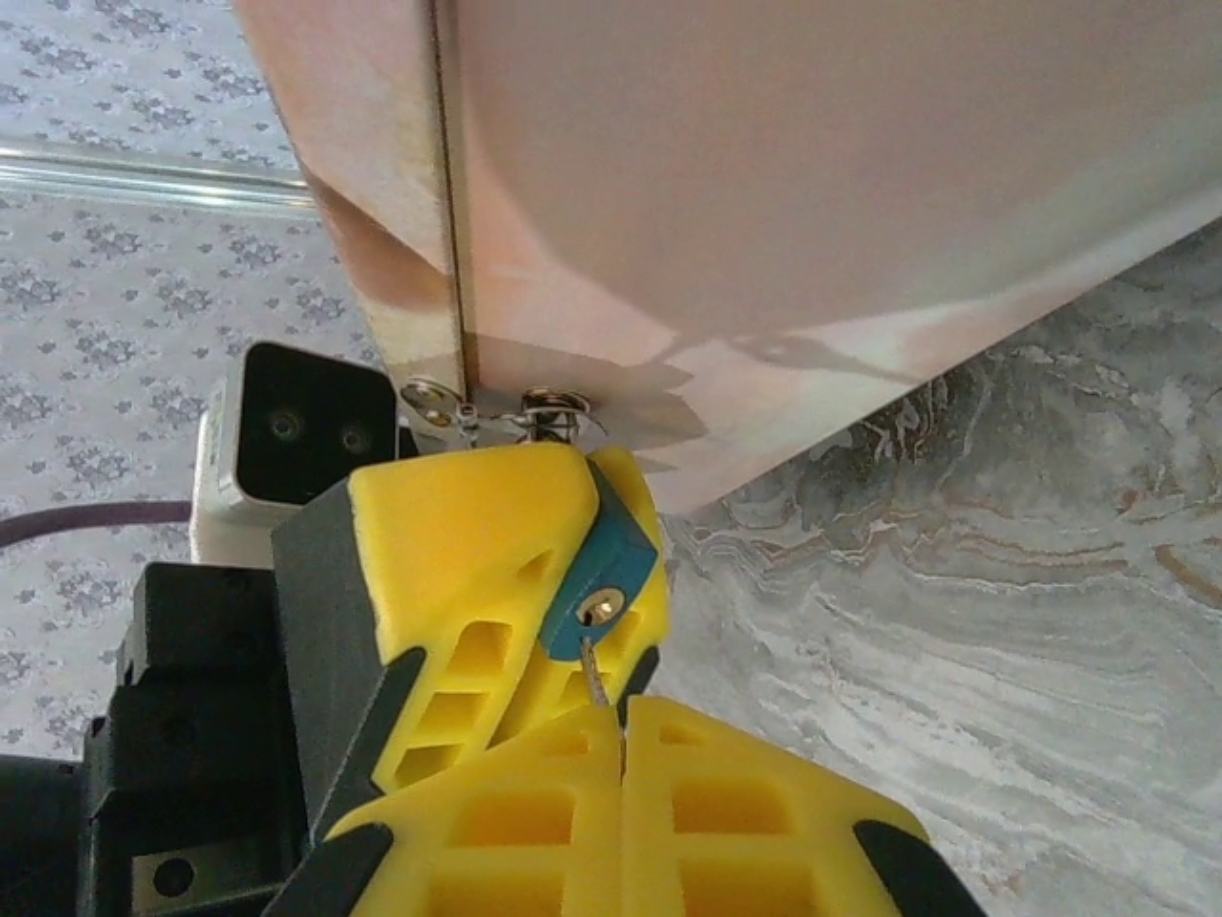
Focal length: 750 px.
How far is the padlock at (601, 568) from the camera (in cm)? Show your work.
True span ≈ 1.2 cm
Edges: (574, 561), (645, 581)
Span in the image = sqrt((645 - 574)^2 + (581 - 561)^2) = 74 px
Depth = focal length * true span / span in the image = 750 * 1.2 / 74 = 12.2 cm
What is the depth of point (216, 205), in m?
0.781
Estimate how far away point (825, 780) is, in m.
0.071
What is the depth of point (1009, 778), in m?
0.172
